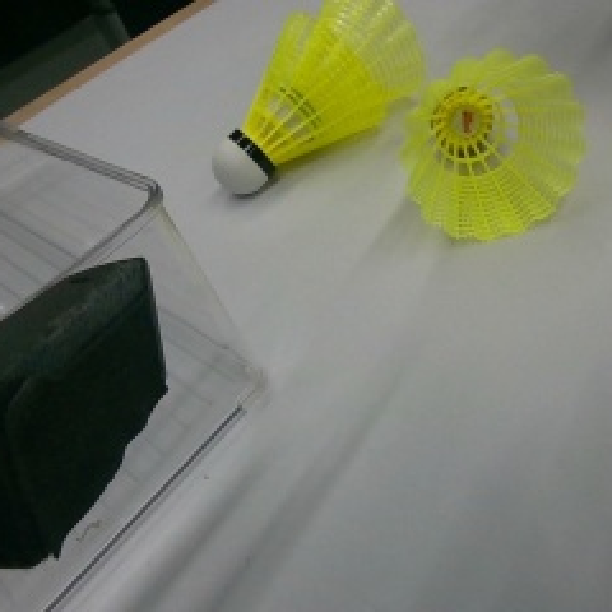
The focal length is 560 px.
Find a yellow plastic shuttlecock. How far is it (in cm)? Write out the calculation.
Location: (345, 67)
Opposite edges: (280, 40), (335, 140)
Size in the image = sqrt((335 - 280)**2 + (140 - 40)**2) = 114 px
Actual size ~ 5.0 cm
Depth = focal length * actual size / size in the image = 560 * 5.0 / 114 = 24.6 cm
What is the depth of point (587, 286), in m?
0.186
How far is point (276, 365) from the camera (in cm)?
19.2
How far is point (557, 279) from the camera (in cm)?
19.1
